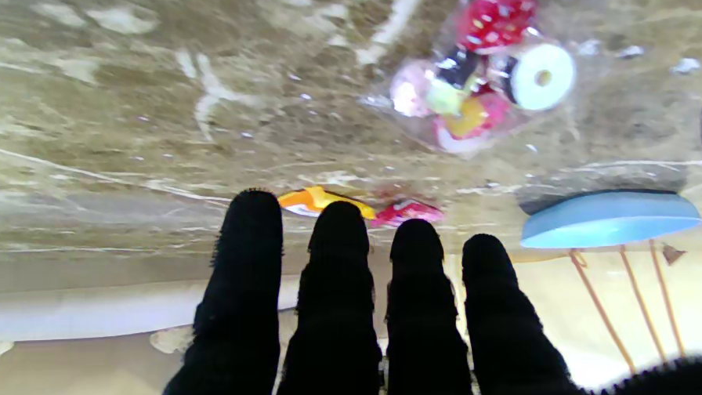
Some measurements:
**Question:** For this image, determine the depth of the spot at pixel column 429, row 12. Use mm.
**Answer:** Somewhere near 118 millimetres.

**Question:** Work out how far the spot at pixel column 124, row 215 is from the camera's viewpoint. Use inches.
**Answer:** I'd estimate 12.8 inches.

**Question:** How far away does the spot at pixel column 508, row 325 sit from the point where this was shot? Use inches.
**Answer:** Estimated at 3.8 inches.

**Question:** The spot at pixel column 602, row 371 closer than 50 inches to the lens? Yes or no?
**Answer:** yes

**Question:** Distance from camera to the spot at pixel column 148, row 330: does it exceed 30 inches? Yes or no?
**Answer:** no

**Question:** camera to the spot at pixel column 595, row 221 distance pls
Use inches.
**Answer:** 11.7 inches from the camera.

